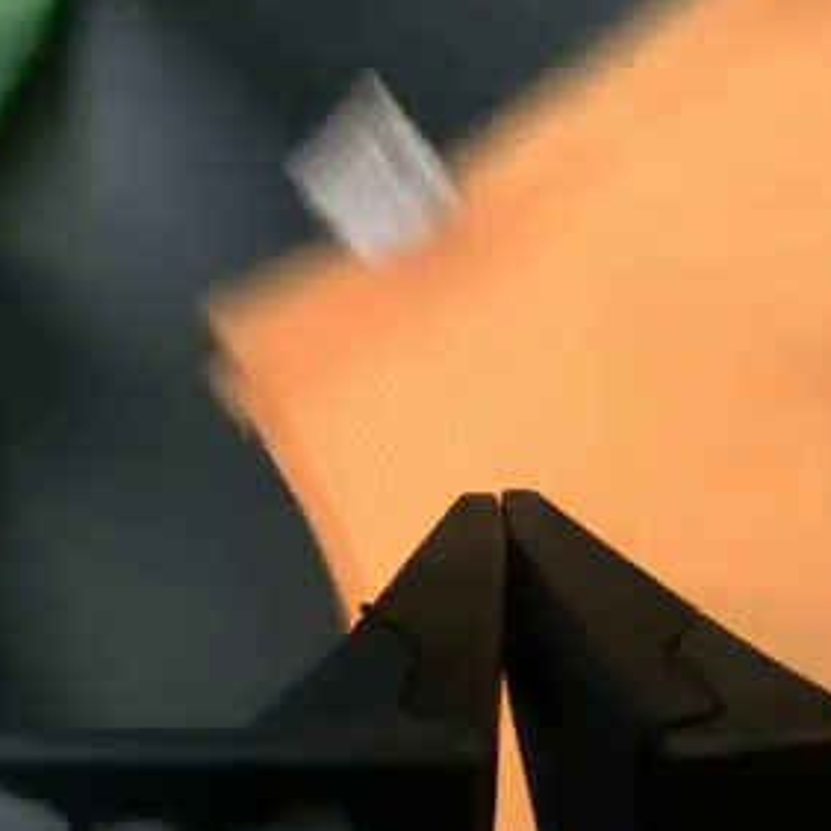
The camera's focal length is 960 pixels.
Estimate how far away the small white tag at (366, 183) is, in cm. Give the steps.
True size ~ 2.6 cm
Endpoints: (326, 220), (420, 136)
Size in pixels = sqrt((420 - 326)**2 + (220 - 136)**2) = 126 px
Depth = focal length * true size / size in pixels = 960 * 2.6 / 126 = 19.8 cm
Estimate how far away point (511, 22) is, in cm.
18.3
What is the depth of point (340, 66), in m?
0.208
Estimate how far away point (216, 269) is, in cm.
21.3
